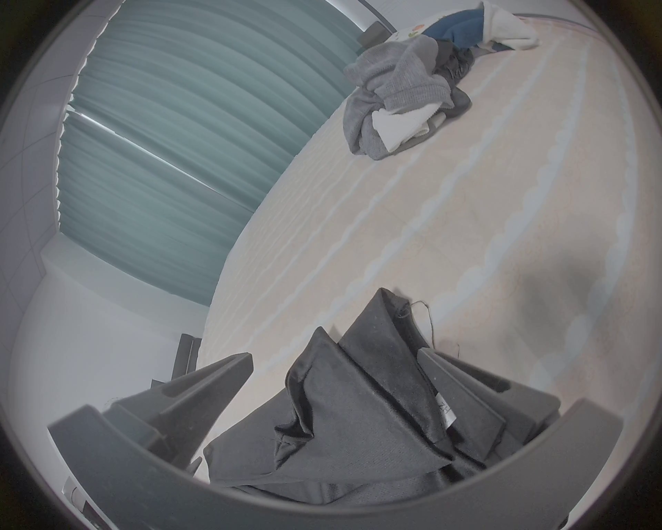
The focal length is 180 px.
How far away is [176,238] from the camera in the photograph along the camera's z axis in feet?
4.81

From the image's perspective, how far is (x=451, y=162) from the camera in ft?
0.50

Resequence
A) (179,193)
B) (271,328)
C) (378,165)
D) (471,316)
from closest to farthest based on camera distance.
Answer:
(471,316) → (378,165) → (271,328) → (179,193)

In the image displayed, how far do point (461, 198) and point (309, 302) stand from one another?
212 mm

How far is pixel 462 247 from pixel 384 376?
4.61 inches

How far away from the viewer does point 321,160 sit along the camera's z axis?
497 mm

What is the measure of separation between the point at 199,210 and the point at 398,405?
1846 mm

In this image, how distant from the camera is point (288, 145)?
1.19 meters

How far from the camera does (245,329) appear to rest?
386 millimetres

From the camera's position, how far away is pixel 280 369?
0.738 ft

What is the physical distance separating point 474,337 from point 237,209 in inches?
66.85

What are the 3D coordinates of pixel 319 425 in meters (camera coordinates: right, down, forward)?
(-0.011, 0.151, 0.134)

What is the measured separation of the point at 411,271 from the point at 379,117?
242 mm

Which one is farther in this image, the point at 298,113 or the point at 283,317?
the point at 298,113

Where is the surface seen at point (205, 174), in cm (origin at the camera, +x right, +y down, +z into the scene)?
(-102.4, -74.1, 118.5)

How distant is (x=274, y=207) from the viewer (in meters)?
0.69

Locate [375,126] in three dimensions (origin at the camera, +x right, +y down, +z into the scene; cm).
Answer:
(7.2, -22.1, 23.6)

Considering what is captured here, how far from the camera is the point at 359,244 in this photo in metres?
0.21

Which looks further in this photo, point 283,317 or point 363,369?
point 283,317

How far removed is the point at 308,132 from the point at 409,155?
129.9 cm

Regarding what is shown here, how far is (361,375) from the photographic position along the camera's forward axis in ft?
0.44

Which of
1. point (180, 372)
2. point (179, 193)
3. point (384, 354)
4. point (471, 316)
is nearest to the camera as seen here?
point (471, 316)

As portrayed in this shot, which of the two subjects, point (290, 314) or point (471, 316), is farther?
point (290, 314)
